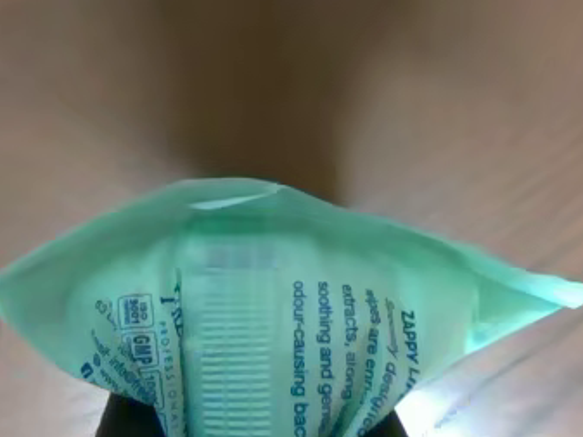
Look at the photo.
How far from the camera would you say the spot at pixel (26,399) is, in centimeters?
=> 14.8
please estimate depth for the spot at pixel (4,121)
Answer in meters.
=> 0.127
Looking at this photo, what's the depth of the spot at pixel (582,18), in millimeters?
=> 123
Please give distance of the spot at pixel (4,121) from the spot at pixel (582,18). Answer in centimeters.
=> 13.3
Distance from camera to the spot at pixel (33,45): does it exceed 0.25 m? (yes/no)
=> no
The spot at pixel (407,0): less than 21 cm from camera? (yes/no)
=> yes
